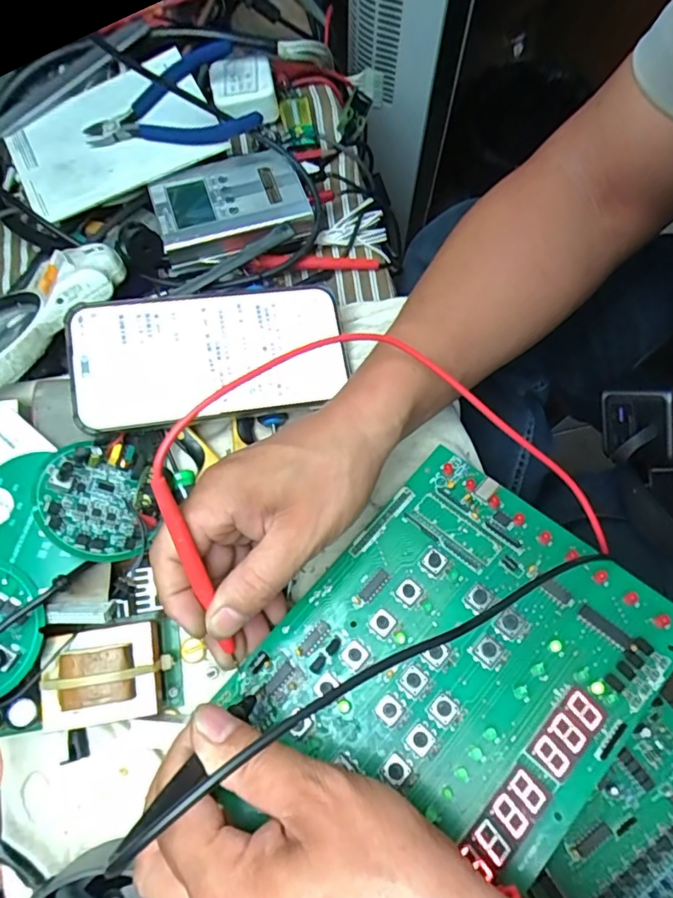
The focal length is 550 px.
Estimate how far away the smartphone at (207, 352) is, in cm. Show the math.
Opposite edges: (68, 373), (339, 345)
True size parallel to the image plane: about 16.5 cm
Apparent size = sqrt((339 - 68)^2 + (373 - 345)^2) = 272 px
Distance from the camera = focal length * true size / apparent size = 550 * 16.5 / 272 = 33.4 cm
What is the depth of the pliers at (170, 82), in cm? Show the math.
Opposite edges: (84, 133), (261, 115)
True size parallel to the image plane: about 12.6 cm
Apparent size = sqrt((261 - 84)^2 + (133 - 115)^2) = 178 px
Distance from the camera = focal length * true size / apparent size = 550 * 12.6 / 178 = 38.9 cm
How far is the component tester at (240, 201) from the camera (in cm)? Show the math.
Opposite edges: (156, 216), (300, 180)
True size parallel to the image plane: about 10.6 cm
Apparent size = sqrt((300 - 156)^2 + (216 - 180)^2) = 148 px
Distance from the camera = focal length * true size / apparent size = 550 * 10.6 / 148 = 39.4 cm
